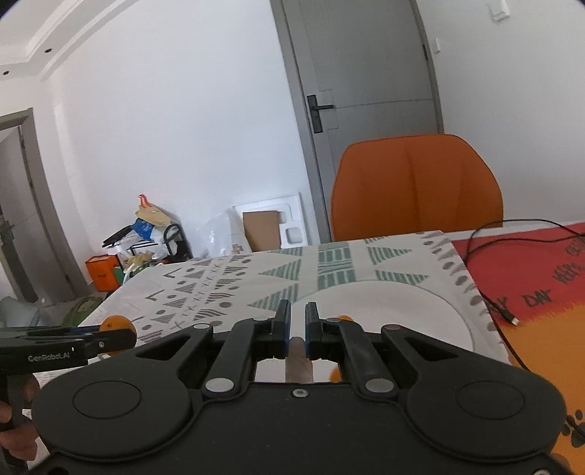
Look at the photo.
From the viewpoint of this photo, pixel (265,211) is 172.2 cm away.
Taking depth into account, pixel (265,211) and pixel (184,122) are 82.8 cm apart.
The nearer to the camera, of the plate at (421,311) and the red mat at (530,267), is the plate.
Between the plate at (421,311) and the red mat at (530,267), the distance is 23.1 cm.
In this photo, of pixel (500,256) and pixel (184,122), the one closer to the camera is pixel (500,256).
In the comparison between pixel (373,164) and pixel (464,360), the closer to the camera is pixel (464,360).
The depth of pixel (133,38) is 131.9 cm.
